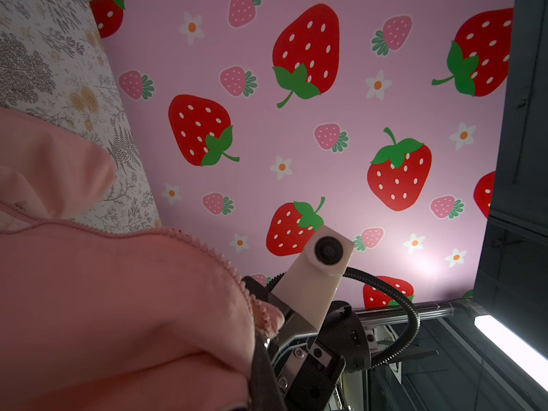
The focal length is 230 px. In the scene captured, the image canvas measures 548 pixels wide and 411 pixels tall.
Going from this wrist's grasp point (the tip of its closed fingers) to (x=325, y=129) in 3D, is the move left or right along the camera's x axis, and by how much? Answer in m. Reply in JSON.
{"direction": "right", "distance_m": 0.145}

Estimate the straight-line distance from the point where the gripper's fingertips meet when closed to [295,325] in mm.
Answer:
68

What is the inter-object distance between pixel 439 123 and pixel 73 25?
2.799 feet

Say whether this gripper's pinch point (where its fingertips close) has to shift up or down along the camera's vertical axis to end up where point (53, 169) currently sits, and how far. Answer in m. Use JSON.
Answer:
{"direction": "up", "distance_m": 0.101}

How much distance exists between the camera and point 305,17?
577mm

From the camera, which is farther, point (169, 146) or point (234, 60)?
point (169, 146)

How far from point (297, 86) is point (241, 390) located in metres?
0.647

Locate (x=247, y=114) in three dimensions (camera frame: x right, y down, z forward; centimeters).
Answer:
(-7.7, -22.8, 62.3)

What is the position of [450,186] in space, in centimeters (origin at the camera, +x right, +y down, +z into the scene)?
(48.6, -4.8, 70.4)

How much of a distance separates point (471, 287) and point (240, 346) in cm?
101.0

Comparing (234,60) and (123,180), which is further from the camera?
(234,60)

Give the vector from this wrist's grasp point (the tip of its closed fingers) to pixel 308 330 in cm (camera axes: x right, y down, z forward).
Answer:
(3.5, 2.7, 7.0)

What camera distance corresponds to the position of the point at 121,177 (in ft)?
1.561

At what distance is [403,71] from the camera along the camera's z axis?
0.619 metres

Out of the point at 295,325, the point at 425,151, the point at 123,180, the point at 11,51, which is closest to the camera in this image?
the point at 295,325

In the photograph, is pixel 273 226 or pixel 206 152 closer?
pixel 206 152

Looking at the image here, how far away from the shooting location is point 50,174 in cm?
27.6

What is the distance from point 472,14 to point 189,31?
656mm

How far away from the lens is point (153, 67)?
57.8 centimetres

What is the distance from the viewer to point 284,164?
0.665m

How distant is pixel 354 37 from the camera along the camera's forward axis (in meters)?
0.594

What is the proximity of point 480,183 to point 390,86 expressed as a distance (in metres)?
0.361

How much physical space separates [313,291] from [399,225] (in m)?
0.632

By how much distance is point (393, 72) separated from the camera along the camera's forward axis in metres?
0.618

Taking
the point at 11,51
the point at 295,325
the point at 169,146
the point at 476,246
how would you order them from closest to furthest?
1. the point at 295,325
2. the point at 11,51
3. the point at 169,146
4. the point at 476,246

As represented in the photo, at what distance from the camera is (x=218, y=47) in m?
0.579

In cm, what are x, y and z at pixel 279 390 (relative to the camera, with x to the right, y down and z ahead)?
(0.1, 5.1, 6.6)
